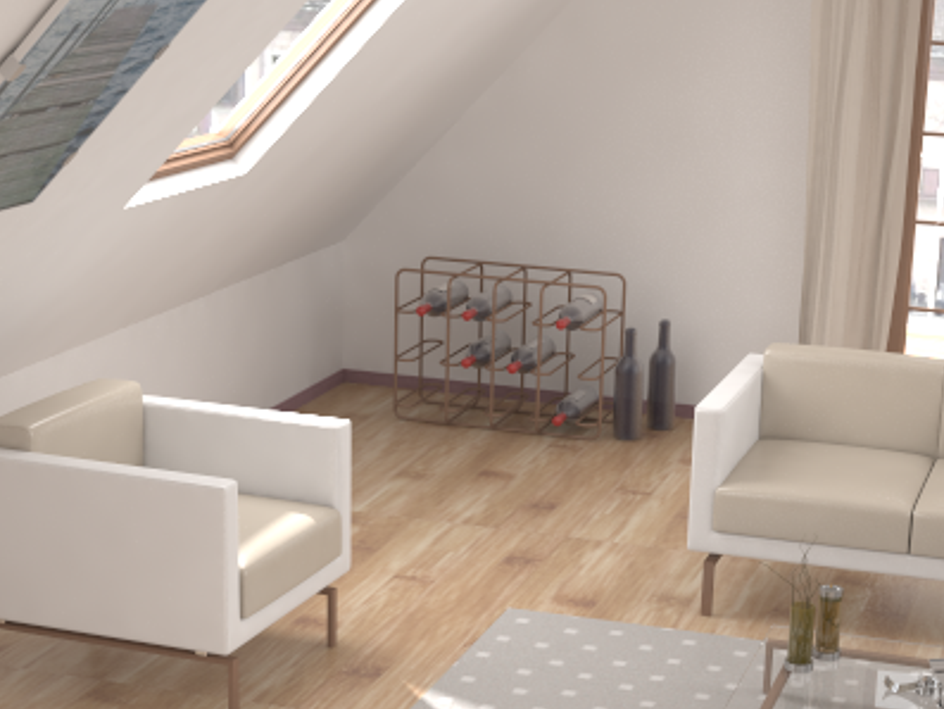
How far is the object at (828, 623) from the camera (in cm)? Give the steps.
Edges: (831, 583), (825, 662)
Real size: about 20.3 cm
Size in pixels = sqrt((831 - 825)^2 + (662 - 583)^2) = 79 px
Focal length: about 2110 px
Distance from the camera = focal length * real size / size in pixels = 2110 * 20.3 / 79 = 542.2 cm
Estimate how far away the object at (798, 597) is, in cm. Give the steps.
Edges: (805, 540), (802, 670)
Real size: about 32.8 cm
Size in pixels = sqrt((805 - 802)^2 + (670 - 540)^2) = 130 px
Distance from the camera = focal length * real size / size in pixels = 2110 * 32.8 / 130 = 532.4 cm
